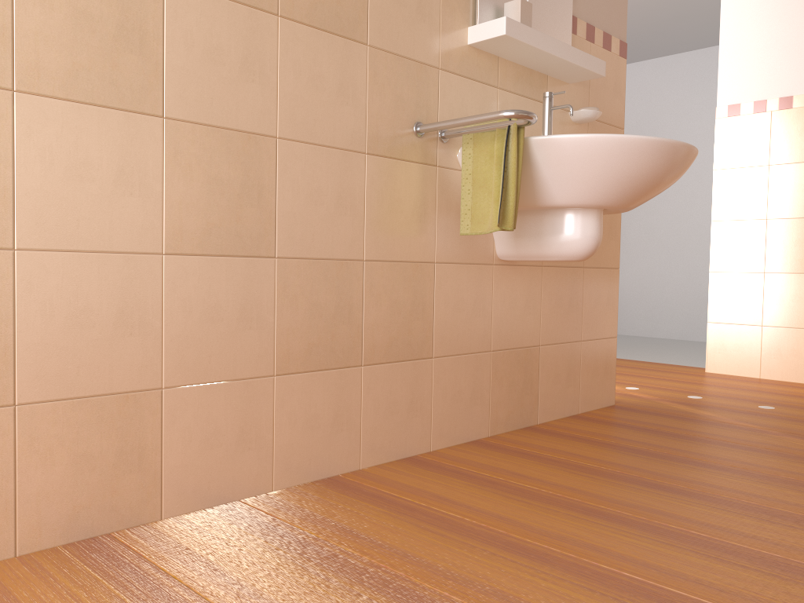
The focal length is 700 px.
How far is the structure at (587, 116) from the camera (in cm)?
240.3
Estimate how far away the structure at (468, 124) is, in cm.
179.3
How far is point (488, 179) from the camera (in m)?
1.794
